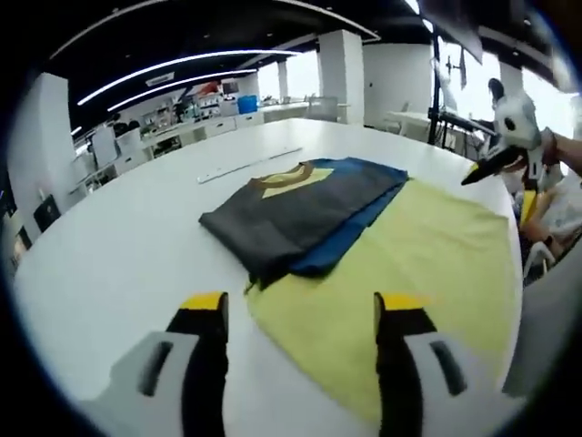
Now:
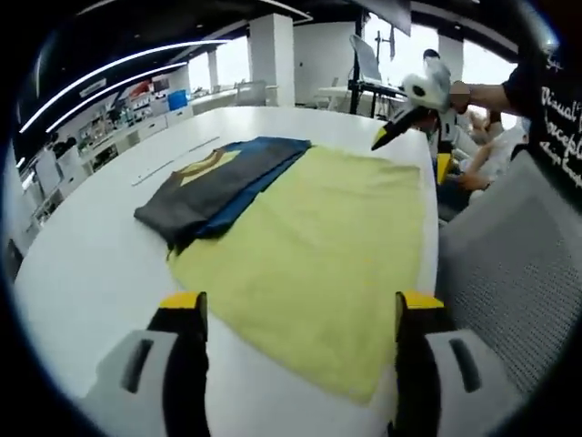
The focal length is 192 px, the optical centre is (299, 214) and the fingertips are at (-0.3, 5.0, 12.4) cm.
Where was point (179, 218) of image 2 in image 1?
[264, 241]
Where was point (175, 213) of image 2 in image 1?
[257, 233]
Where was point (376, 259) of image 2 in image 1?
[481, 321]
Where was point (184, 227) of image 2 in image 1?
[274, 257]
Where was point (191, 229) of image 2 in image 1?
[284, 262]
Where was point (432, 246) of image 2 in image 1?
[518, 309]
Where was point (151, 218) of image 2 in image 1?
[225, 233]
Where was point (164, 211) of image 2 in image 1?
[242, 227]
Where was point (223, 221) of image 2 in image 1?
[328, 259]
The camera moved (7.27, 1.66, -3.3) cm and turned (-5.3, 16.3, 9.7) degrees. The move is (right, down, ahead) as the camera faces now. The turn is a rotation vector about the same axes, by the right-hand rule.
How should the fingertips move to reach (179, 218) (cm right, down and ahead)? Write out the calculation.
Same point in image 1: (264, 241)
Lens distortion: too large to triangulate
Estimated depth ~ 21.8 cm
Right of the camera ~ -15.8 cm
Down from the camera ~ 0.5 cm
From the fingertips = (right, down, depth) - fingertips = (-15.8, 0.5, 21.8) - (-0.3, 5.0, 12.4) = (-15.5, -4.5, 9.4) cm
Between the fingers? no
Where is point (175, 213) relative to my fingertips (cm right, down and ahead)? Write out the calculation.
Same point in image 1: (257, 233)
Lens distortion: too large to triangulate
Estimated depth ~ 23.2 cm
Right of the camera ~ -17.7 cm
Down from the camera ~ -0.1 cm
From the fingertips = (right, down, depth) - fingertips = (-17.7, -0.1, 23.2) - (-0.3, 5.0, 12.4) = (-17.4, -5.1, 10.8) cm
Between the fingers? no
